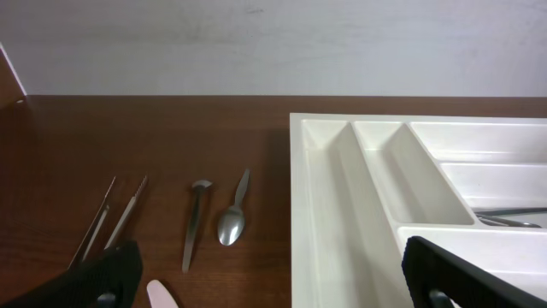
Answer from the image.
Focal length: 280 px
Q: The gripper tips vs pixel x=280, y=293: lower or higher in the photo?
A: higher
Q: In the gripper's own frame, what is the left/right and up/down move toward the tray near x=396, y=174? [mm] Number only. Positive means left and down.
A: -174, 127
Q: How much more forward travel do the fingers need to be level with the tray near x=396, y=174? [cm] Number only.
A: 27.3
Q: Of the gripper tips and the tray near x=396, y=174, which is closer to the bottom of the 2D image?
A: the gripper tips
